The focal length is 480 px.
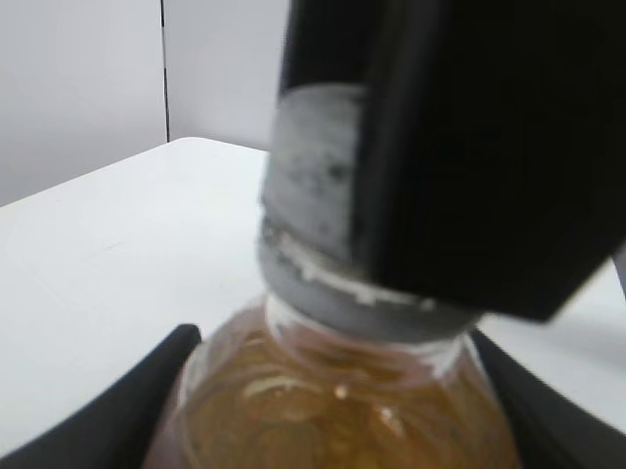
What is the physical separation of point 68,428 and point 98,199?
432 millimetres

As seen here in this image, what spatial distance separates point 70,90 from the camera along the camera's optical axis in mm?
571

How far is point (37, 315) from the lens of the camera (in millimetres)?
309

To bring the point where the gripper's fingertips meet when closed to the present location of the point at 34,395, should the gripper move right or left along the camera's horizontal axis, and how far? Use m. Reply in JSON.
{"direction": "left", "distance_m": 0.147}

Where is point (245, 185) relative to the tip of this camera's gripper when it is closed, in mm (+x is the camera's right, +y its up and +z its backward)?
(-79, 74, -428)

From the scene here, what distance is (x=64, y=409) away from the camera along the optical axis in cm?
24.7

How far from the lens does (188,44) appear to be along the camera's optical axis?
66.1 centimetres

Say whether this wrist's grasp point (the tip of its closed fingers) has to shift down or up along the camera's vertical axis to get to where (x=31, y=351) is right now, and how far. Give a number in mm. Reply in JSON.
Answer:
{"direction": "down", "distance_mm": 41}

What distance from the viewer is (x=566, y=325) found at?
35.6 cm

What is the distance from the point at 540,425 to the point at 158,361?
2.77 inches

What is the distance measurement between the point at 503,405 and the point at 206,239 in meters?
0.359

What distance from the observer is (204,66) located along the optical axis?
2.181ft

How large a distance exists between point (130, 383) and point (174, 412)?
0.011m

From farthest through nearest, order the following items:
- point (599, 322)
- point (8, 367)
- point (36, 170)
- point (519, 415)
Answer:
point (36, 170)
point (599, 322)
point (8, 367)
point (519, 415)

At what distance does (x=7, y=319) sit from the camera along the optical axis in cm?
30.2

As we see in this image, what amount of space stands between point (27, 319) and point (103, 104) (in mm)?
388

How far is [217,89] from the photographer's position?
26.42 inches

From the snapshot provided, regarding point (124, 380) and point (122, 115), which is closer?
point (124, 380)

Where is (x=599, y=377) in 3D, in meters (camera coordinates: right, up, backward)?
(0.183, -0.102, -0.310)

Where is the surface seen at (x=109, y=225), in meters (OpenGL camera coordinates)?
(-0.180, -0.006, -0.428)

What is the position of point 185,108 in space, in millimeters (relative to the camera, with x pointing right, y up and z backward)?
(-187, 161, -709)

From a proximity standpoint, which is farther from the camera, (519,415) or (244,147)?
(244,147)

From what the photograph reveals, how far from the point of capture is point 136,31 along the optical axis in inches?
24.77

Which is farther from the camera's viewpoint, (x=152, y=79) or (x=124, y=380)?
(x=152, y=79)

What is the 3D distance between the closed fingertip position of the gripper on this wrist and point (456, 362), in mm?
32

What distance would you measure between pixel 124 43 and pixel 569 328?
23.14 inches

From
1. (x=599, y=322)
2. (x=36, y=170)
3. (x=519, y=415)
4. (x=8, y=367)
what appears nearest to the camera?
(x=519, y=415)
